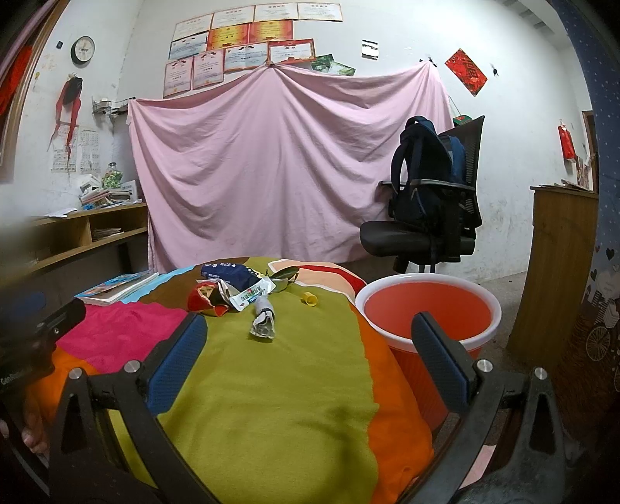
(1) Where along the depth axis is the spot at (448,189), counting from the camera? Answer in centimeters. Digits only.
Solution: 62.9
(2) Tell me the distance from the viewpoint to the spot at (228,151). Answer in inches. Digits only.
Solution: 44.5
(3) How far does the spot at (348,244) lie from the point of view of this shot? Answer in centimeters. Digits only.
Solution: 126.6
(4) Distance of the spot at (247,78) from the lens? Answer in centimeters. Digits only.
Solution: 105.7
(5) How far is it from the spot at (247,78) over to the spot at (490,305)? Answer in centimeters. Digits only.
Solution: 143.9
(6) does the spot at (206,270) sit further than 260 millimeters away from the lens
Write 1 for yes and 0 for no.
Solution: 1
